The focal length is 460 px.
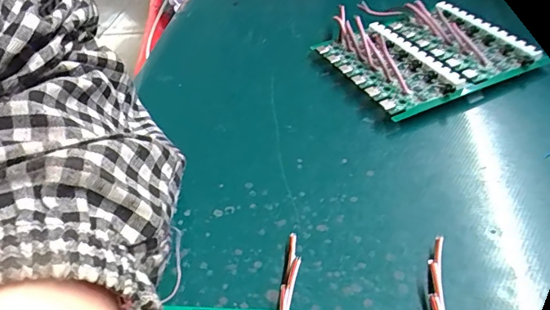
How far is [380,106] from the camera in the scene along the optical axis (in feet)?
0.916

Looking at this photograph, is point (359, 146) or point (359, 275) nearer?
point (359, 275)

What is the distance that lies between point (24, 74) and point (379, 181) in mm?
178

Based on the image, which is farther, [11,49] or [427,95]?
[427,95]

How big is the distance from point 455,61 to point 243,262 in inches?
7.56

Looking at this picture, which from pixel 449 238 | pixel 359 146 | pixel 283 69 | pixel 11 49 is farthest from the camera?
pixel 283 69

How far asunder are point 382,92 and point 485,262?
0.124 m

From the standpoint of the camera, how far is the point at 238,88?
0.328 meters

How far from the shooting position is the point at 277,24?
15.46 inches

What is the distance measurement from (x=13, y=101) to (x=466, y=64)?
0.258 m

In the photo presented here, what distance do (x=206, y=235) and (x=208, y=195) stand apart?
0.027m

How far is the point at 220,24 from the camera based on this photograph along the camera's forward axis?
39.8 centimetres

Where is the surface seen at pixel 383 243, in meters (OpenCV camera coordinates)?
(0.051, 0.041, 0.216)

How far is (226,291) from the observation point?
20.6 centimetres

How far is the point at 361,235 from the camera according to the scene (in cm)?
22.1

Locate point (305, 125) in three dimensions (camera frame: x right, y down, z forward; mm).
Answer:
(19, -18, 287)

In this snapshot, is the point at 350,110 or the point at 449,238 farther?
the point at 350,110

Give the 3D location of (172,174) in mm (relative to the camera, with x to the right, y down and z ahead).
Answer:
(-48, 9, 216)

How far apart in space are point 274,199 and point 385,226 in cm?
5.9

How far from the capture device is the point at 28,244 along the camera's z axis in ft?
0.462

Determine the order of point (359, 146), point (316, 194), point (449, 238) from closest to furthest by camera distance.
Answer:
point (449, 238) → point (316, 194) → point (359, 146)

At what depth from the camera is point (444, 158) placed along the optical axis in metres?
0.254

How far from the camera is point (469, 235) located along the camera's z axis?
0.215 m
